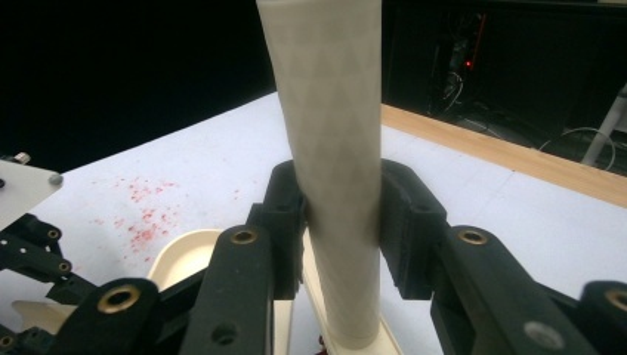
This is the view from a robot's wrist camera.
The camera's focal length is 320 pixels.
* **farther target (the brush at (336,148), the spot at pixel (550,30)):** The spot at pixel (550,30)
* **measured distance the spot at pixel (451,70) to the brush at (336,148):** 184 centimeters
* **the spot at pixel (550,30) to the dustpan at (188,259) straight line:** 169 centimeters
* **the dustpan at (188,259) distance from lens:** 26 centimeters
* **3D distance between the spot at pixel (43,213) and the spot at pixel (52,324):** 19 centimeters
